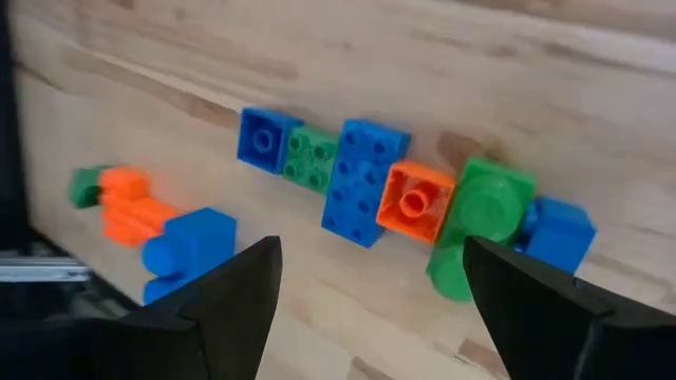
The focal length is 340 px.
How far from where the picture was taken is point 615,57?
14.1cm

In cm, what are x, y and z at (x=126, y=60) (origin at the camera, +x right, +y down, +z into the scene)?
(-17.5, -10.5, 27.3)

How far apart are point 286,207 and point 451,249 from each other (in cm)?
11.9

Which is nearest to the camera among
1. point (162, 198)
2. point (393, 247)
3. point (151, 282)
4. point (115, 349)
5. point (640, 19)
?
point (115, 349)

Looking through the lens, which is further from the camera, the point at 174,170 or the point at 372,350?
the point at 174,170

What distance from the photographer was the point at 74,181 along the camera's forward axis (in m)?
0.295

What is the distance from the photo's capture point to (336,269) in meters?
0.228

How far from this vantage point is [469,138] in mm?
173

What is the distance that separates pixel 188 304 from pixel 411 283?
16.2cm

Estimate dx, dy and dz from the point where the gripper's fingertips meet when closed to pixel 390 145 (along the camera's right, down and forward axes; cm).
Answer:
(1.2, -4.1, 6.2)

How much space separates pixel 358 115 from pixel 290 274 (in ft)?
0.407

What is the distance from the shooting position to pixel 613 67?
5.59 inches

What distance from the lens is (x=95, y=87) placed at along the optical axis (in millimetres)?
299

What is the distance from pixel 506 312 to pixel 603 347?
2.7 cm

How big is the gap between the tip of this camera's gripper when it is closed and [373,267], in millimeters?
110

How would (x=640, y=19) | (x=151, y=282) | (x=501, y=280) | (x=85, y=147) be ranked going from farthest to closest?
(x=85, y=147), (x=151, y=282), (x=640, y=19), (x=501, y=280)

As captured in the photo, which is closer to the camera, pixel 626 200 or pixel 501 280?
pixel 501 280

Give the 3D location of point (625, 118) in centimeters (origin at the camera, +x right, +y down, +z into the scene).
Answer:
(11.9, -3.1, 14.4)

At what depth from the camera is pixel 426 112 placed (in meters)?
0.179

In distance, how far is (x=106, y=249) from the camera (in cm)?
35.5

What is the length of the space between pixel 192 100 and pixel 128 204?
0.346 ft

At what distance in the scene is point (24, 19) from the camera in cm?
32.3

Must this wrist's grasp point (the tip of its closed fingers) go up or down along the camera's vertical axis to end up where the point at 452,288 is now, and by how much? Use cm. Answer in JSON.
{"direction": "down", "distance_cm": 2.6}

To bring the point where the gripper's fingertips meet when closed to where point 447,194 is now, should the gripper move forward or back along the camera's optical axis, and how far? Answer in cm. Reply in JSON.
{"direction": "forward", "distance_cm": 5.5}

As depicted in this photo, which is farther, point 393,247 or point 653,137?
point 393,247

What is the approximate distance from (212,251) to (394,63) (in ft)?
0.562

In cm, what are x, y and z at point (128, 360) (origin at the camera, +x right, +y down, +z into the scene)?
(-2.7, 2.1, 4.2)
